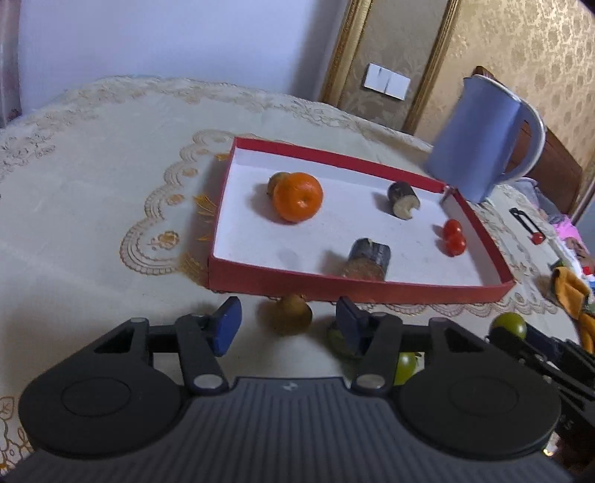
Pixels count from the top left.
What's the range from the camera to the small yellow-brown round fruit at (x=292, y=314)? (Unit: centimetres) About 16.9cm.
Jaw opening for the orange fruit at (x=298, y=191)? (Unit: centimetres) I'd estimate 4.6cm.
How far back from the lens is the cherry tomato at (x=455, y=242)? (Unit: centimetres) Close to 28.8cm.
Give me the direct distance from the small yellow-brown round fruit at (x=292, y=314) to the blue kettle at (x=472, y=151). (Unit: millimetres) 456mm
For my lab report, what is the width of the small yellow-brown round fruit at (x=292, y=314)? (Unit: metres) I'd say 0.026m.
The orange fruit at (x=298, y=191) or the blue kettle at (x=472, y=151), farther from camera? The blue kettle, it's more distant.
